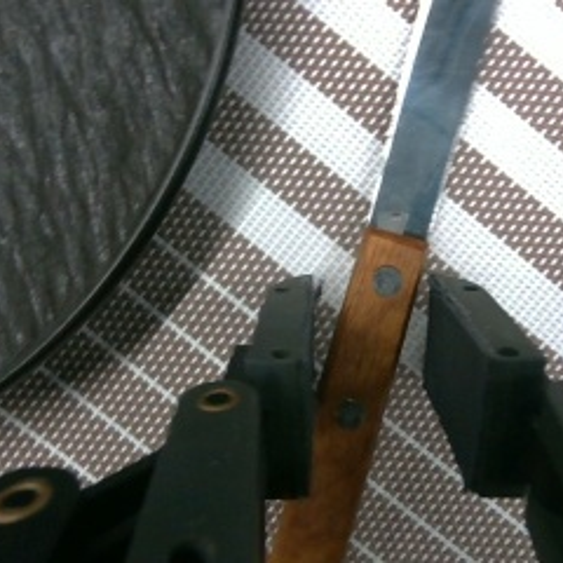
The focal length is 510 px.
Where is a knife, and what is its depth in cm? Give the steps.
Position in the image: (367, 343)
Endpoints: (353, 272), (414, 290)
Size in the image = √((414 - 353)² + (290 - 272)²) = 64 px
Real size ≈ 1.1 cm
Distance from the camera = focal length · real size / size in the image = 510 · 1.1 / 64 = 8.8 cm
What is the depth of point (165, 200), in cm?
9.2
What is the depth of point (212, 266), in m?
0.114
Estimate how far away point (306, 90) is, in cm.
11.1
